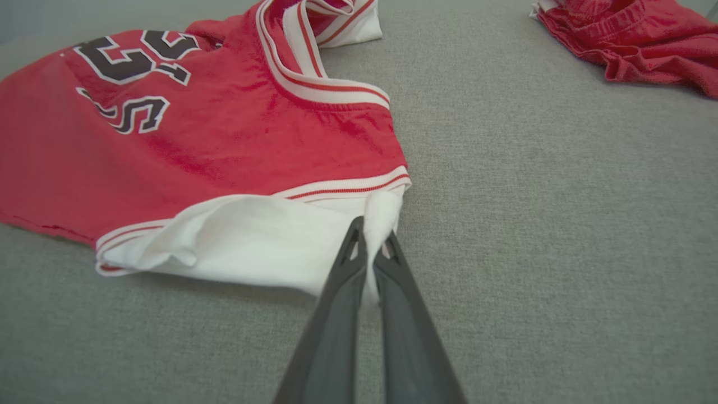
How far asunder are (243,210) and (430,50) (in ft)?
0.720

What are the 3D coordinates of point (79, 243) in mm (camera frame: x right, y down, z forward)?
(-167, 26, 160)

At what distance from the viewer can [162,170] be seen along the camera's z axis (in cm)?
15.8

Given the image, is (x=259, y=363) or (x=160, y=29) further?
(x=160, y=29)

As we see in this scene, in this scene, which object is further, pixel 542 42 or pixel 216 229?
pixel 542 42

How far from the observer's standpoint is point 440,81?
217 mm

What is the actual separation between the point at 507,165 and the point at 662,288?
0.091m

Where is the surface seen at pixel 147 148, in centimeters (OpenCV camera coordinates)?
(-12.7, -3.1, 16.5)

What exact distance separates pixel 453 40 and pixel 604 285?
235 mm

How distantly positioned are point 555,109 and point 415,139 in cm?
10.6

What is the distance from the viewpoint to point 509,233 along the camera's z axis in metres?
0.142

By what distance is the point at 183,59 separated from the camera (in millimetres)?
201

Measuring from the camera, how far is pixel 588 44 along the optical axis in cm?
23.0

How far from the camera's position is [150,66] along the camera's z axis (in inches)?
7.94

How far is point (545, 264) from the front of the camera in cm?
13.2

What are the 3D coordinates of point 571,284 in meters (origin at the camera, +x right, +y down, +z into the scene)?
(0.099, 0.039, 0.126)

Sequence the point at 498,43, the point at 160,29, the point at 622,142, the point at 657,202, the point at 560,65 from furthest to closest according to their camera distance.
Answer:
the point at 160,29, the point at 498,43, the point at 560,65, the point at 622,142, the point at 657,202

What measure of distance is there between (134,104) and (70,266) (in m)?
0.104

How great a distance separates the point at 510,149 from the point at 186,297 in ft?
0.664

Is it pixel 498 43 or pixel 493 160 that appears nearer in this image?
pixel 493 160

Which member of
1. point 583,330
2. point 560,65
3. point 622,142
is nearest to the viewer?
point 583,330

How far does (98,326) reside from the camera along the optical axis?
13.7cm

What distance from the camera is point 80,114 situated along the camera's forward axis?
0.168 m
